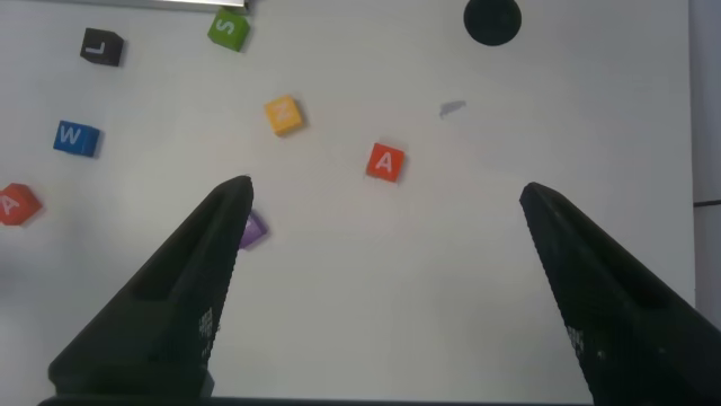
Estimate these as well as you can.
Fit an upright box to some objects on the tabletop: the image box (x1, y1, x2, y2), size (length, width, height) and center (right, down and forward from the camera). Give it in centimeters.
1. blue letter cube: [54, 121, 100, 157], [3.3, 2.9, 1.6], [-27.7, -6.2, 35.4] cm
2. black letter cube: [80, 28, 124, 67], [3.1, 3.1, 1.7], [-25.6, -15.3, 36.1] cm

